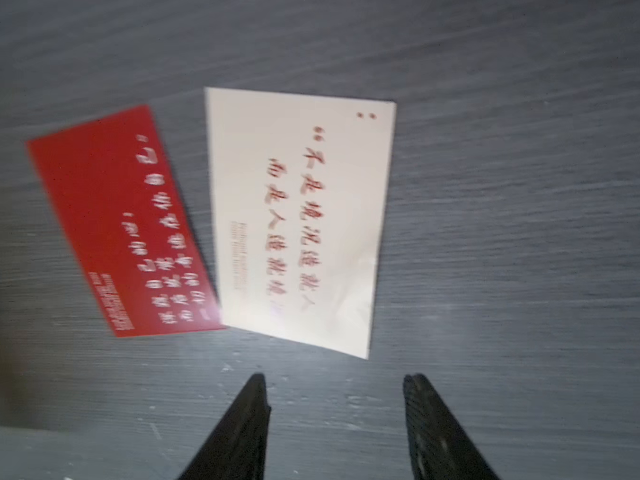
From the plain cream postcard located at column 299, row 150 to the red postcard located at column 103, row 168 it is 13 cm.
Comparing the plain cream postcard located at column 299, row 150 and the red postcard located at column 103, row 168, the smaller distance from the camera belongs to the plain cream postcard.
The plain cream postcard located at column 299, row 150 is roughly 10 cm across.
